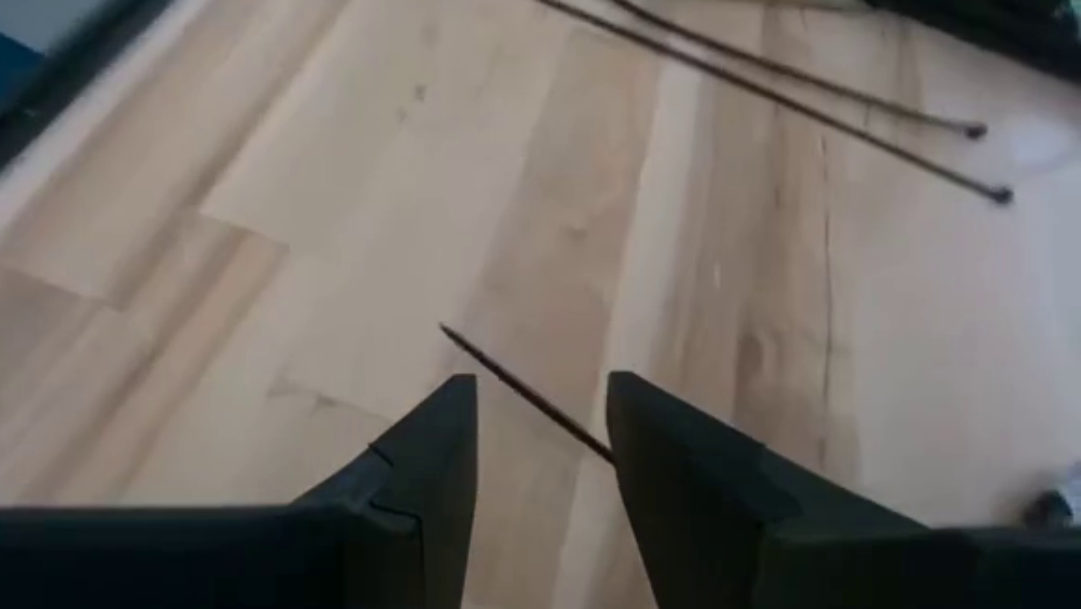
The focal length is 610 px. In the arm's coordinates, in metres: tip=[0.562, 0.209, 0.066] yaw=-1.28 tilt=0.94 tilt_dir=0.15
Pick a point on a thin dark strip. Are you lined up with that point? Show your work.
Thin dark strip: at (996, 193)
Where the gripper would land if it went straight down: (485, 480)
Offset right in the image ≈ 0.232 m
Offset up in the image ≈ 0.139 m
Image right, in the arm's axes = (cos(yaw), sin(yaw)) = (cos(-1.28), sin(-1.28)) = (0.287, -0.958)
Image up, in the arm's axes = (-sin(yaw), cos(yaw)) = (0.958, 0.287)
Move = offset right × image right + offset up × image up = 0.232 × (0.287, -0.958) + 0.139 × (0.958, 0.287) = (0.200, -0.182) m
Goal = tip + move = (0.562, 0.209) + (0.200, -0.182) = (0.762, 0.027) m
Length of the move = √(0.200² + (-0.182)²) = 0.270 m
Lined up (within 0.02 m)? 0.270 ≥ 0.02, so no
